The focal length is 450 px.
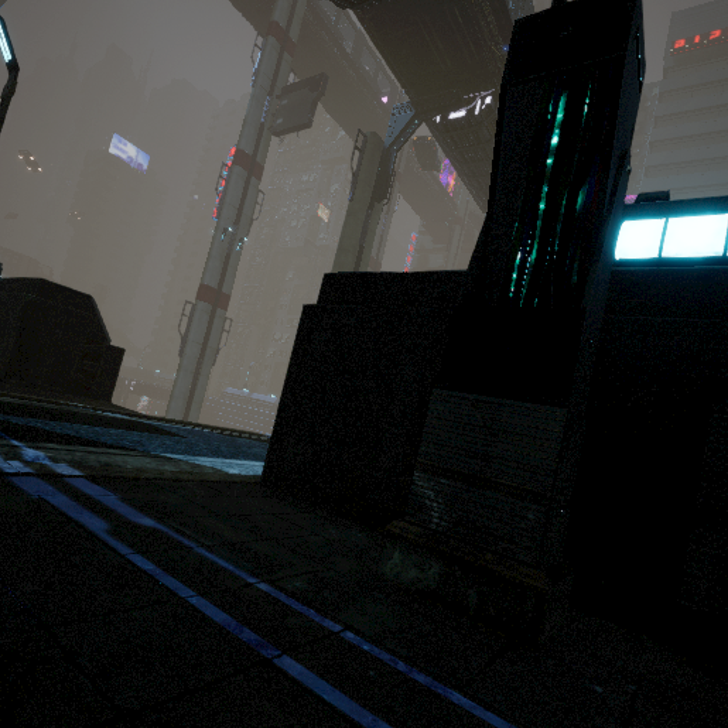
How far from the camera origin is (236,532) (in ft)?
7.73

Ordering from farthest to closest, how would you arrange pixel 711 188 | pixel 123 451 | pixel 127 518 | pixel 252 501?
pixel 711 188 > pixel 123 451 > pixel 252 501 > pixel 127 518

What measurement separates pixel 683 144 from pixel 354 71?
3733cm

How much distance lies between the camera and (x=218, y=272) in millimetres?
28639

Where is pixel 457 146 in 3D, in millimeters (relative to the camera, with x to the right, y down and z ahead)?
(4735, -11179, 24217)

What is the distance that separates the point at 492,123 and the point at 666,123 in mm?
43641

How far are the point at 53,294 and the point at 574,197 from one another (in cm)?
894

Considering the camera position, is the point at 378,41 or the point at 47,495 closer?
the point at 47,495

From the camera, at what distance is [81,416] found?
5803 mm

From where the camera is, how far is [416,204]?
189 feet

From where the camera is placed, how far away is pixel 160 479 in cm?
314

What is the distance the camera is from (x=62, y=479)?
256 centimetres

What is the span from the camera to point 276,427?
3860mm

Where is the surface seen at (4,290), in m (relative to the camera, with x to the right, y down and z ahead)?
(-7.18, -1.44, 8.87)

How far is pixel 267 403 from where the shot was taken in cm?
6280

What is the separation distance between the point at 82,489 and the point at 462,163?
2654cm

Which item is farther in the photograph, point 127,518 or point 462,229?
point 462,229

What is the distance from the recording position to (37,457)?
9.86 ft

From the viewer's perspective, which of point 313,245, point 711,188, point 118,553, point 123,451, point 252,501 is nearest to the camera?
point 118,553

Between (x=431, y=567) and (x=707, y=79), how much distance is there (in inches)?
2716

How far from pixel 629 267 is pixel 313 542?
8.18 ft

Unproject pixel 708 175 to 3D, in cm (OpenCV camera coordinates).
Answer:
(3547, -1925, 4910)

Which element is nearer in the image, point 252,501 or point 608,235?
point 608,235
